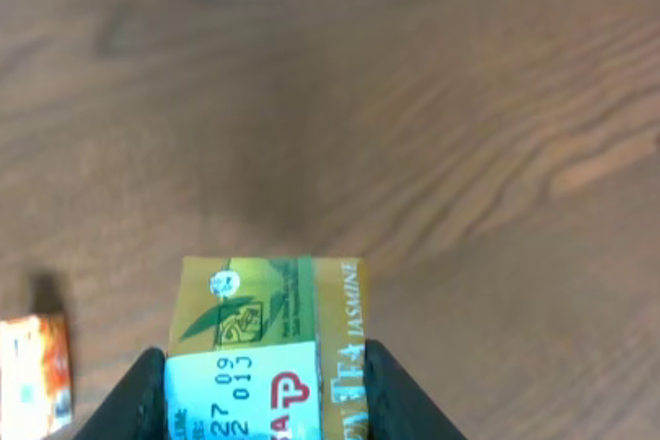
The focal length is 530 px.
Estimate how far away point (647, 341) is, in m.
0.392
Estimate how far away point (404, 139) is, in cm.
42.0
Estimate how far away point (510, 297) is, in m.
0.398
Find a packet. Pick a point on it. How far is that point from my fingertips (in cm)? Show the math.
Where the fingertips would meet: at (252, 392), depth ≈ 9.5 cm
Packet: at (264, 365), depth ≈ 8.4 cm
Ahead = object depth − fingertip depth = 8.4 − 9.5 = -1.1 cm
Right of the fingertips ≈ 0.2 cm
Down from the fingertips ≈ -0.8 cm
Distance = √(ahead² + right² + down²) = √((-1.1)² + 0.2² + (-0.8)²) = 1.4 cm
